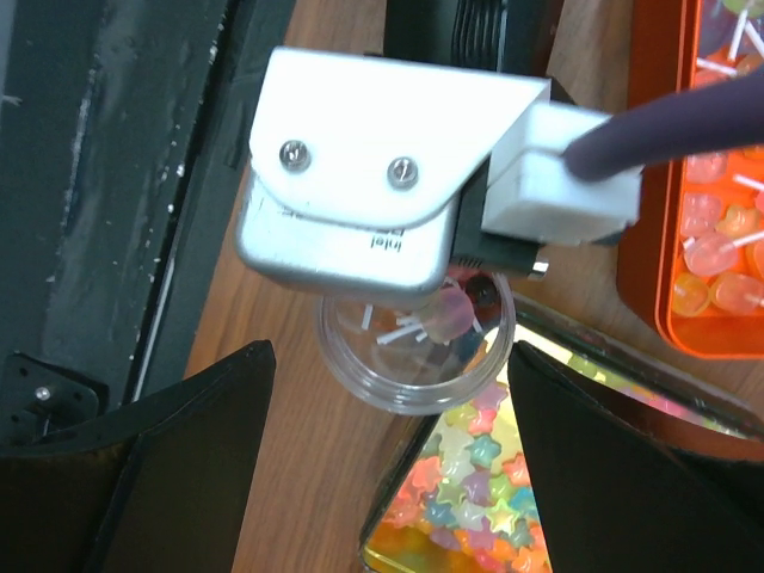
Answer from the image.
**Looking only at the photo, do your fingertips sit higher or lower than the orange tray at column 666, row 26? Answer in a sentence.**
In the photo, the fingertips appear lower than the orange tray at column 666, row 26.

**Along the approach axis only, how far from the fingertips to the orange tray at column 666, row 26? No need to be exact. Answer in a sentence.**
The forward offset of the orange tray at column 666, row 26 from the gripper's fingertips along the gripper's pointing direction is 0.12 metres.

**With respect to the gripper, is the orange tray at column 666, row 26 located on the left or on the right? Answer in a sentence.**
With respect to the fingers, the orange tray at column 666, row 26 is located on the right.

